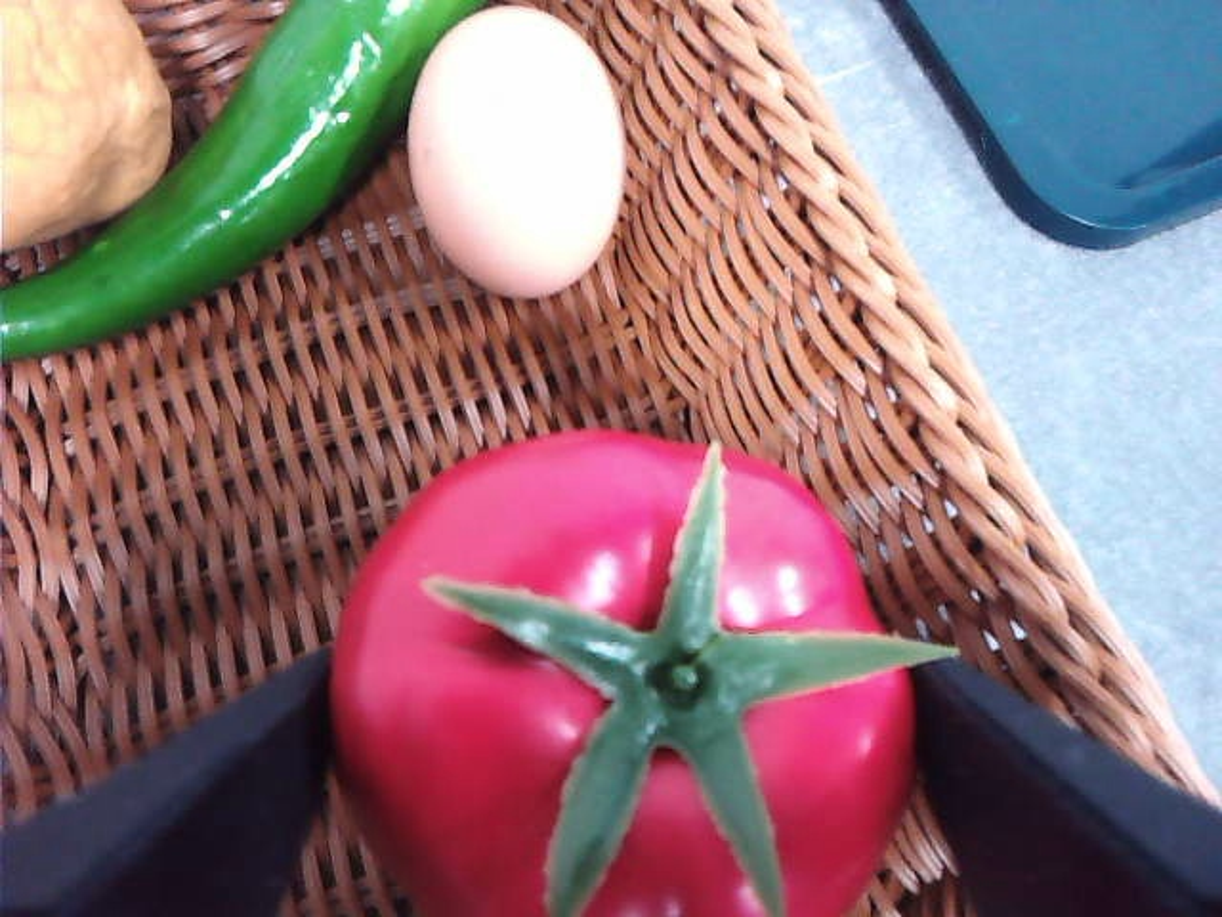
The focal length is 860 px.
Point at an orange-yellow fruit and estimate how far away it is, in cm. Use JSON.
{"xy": [67, 106], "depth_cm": 14.9}
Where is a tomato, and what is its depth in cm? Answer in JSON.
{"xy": [621, 679], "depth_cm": 9.3}
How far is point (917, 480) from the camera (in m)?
0.14
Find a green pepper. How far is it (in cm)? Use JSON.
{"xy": [230, 163], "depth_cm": 17.6}
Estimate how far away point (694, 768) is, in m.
0.09
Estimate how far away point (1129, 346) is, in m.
0.21
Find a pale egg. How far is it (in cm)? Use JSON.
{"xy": [516, 149], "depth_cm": 16.3}
